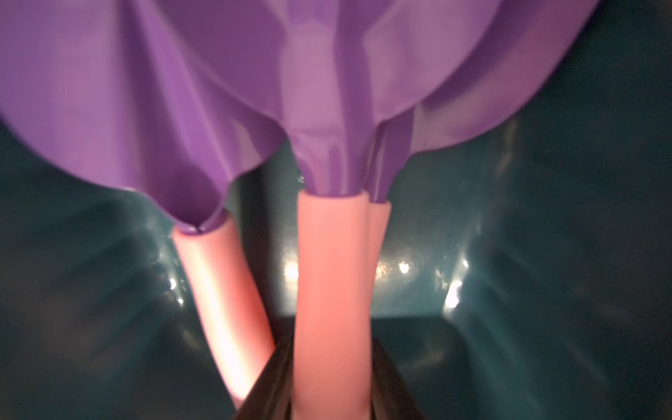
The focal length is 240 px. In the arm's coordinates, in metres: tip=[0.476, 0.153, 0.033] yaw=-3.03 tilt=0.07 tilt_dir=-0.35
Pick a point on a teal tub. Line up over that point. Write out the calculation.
Teal tub: pixel (545, 254)
Where the gripper would land: (332, 307)
Error right in the picture ≈ 0.071 m
Error up in the picture ≈ 0.041 m
Picture right, in the arm's axes = (cos(yaw), sin(yaw)) = (cos(-3.03), sin(-3.03)) = (-0.994, -0.111)
Picture up, in the arm's axes = (-sin(yaw), cos(yaw)) = (0.111, -0.994)
Move = error right × picture right + error up × picture up = 0.071 × (-0.994, -0.111) + 0.041 × (0.111, -0.994) = (-0.066, -0.049) m
New position = tip + move = (0.476, 0.153) + (-0.066, -0.049) = (0.410, 0.104) m
Distance to move = √((-0.066)² + (-0.049)²) = 0.082 m
Lined up already (within 0.02 m)? 0.082 ≥ 0.02, so no
